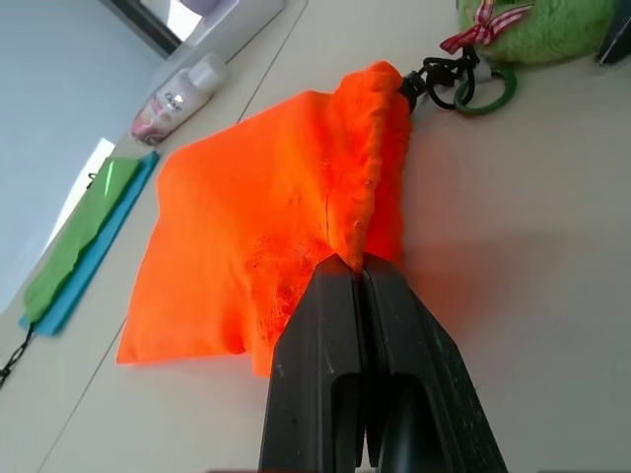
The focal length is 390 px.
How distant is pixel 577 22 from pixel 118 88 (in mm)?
879

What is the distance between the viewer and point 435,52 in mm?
182

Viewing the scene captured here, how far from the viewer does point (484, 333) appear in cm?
10.0

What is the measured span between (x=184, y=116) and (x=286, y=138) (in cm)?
28.6

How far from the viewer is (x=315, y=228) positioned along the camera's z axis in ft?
0.423

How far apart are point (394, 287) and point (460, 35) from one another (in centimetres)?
12.7

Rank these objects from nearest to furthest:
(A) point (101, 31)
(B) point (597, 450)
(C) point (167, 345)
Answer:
(B) point (597, 450)
(C) point (167, 345)
(A) point (101, 31)

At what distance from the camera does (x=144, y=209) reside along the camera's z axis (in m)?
0.361

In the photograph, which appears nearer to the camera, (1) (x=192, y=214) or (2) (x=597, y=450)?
(2) (x=597, y=450)

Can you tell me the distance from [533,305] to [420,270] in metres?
0.035

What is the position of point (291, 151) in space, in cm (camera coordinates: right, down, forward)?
(-0.9, -3.5, 15.4)

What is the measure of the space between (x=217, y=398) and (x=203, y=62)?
0.322m

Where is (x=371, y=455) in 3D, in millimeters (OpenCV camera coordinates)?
(10, 39, 69)

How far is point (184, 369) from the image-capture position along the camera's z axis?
0.187 metres

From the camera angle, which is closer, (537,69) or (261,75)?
(537,69)

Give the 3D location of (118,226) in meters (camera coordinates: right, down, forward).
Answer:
(-0.191, -0.014, 0.382)

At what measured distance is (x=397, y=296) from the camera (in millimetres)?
74

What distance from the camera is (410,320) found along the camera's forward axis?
6.9 centimetres

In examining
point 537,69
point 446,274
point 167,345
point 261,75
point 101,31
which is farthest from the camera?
point 101,31

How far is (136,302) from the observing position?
9.05 inches

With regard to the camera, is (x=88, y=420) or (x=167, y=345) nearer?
(x=167, y=345)

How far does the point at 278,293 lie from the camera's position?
0.412 ft

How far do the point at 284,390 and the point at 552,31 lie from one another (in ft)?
0.471
